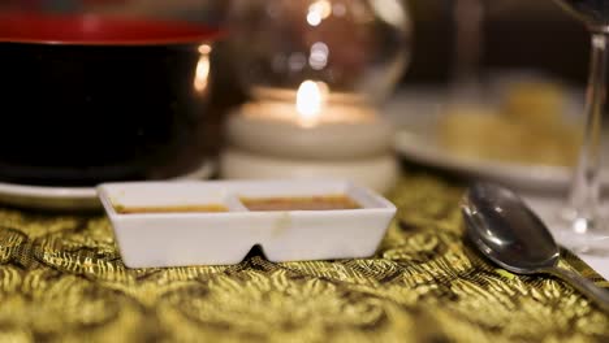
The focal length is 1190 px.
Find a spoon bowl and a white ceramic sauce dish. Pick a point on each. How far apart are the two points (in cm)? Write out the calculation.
Spoon bowl: at (508, 230), depth ≈ 57.3 cm
White ceramic sauce dish: at (241, 222), depth ≈ 55.1 cm
Gap in the image plane ≈ 12.7 cm
Depth gap = 57.3 - 55.1 = 2.2 cm
Total distance = √(gap in the image plane² + depth gap²) = √(12.7² + 2.2²) = 12.9 cm
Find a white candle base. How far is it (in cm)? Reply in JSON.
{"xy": [311, 169], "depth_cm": 67.7}
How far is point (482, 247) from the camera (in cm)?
57.5
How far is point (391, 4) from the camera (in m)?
0.728
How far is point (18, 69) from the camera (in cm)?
57.8
